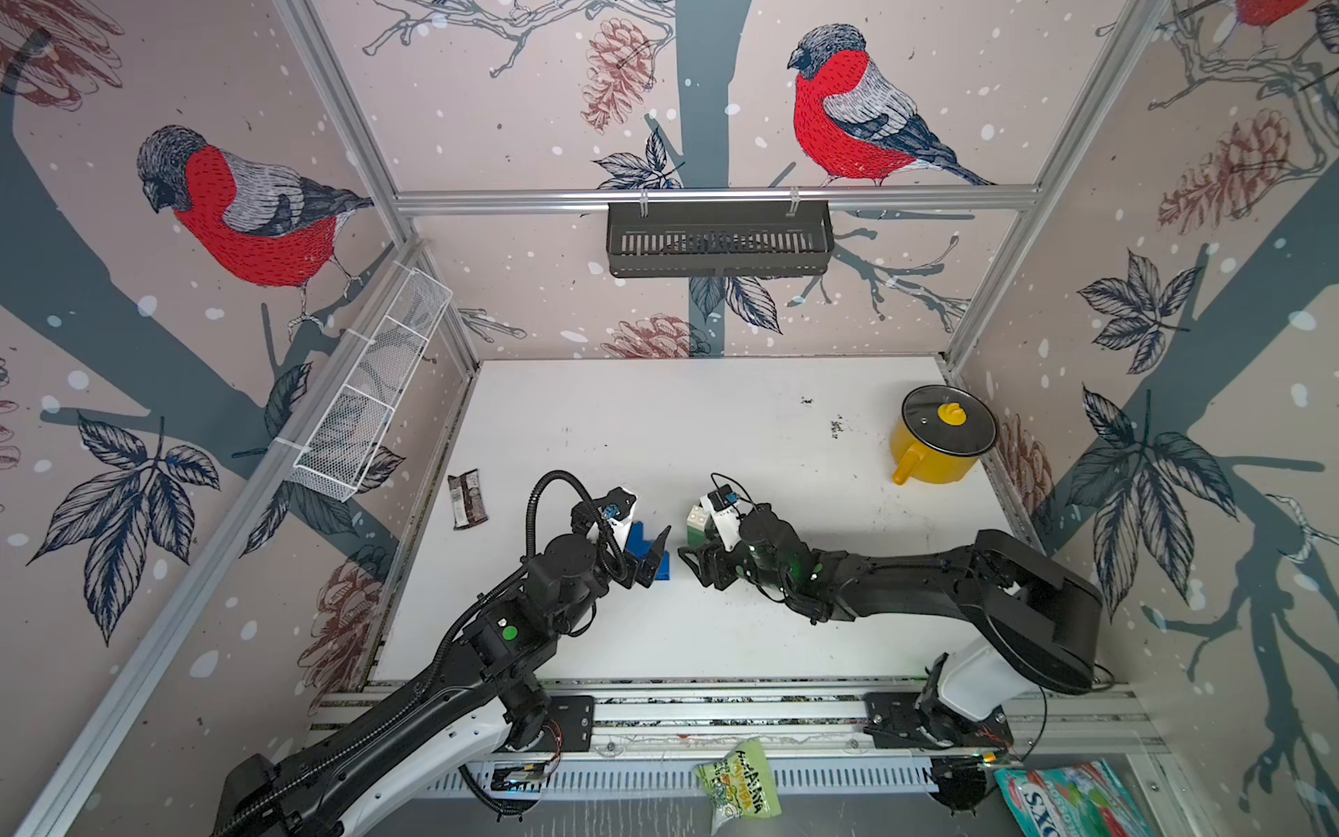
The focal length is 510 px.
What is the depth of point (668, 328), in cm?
121.3
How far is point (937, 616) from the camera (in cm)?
52.8
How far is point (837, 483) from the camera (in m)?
0.997
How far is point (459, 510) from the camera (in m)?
0.965
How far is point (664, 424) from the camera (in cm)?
111.2
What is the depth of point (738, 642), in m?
0.833
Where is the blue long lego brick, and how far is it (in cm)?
(664, 573), 87.0 cm
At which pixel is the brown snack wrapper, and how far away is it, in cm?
(468, 507), 96.8 cm
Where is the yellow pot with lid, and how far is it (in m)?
(941, 432), 0.946 m
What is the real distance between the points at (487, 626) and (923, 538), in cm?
76.5
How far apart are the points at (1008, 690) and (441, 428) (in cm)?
113.1
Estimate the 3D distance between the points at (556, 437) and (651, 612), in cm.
42.6
